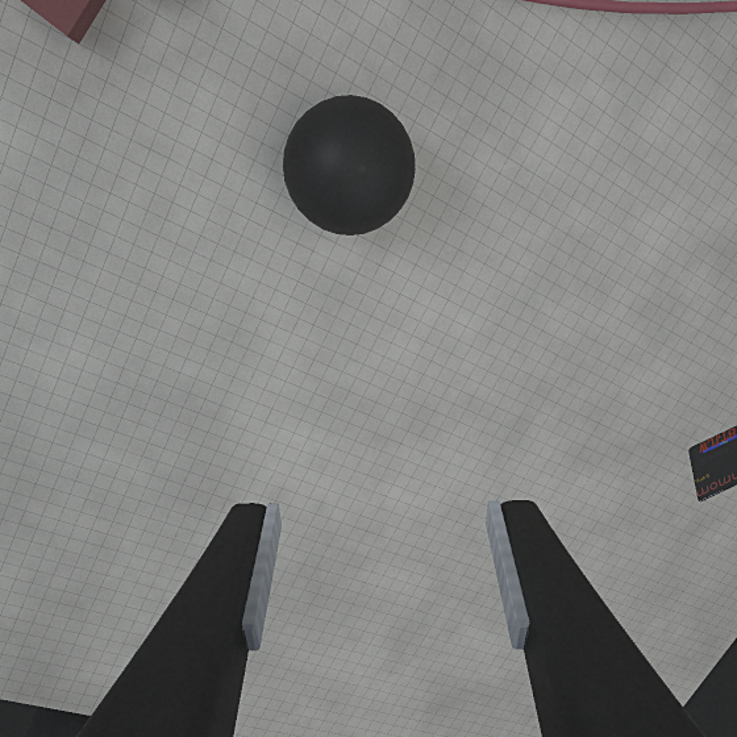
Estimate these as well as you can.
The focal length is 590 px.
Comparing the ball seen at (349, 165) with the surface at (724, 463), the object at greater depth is the surface at (724, 463).
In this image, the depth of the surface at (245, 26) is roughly 30 centimetres.
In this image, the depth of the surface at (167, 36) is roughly 29 centimetres.
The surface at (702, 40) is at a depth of 34 centimetres.
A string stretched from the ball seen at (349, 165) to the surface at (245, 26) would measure 10 centimetres.
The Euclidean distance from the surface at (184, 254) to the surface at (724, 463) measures 42 centimetres.
